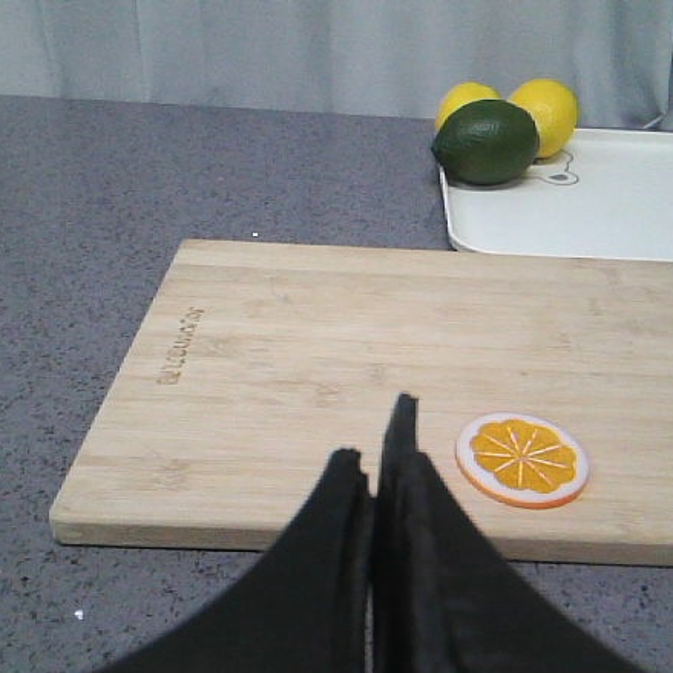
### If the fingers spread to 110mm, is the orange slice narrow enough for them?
yes

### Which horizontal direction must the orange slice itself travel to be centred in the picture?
left

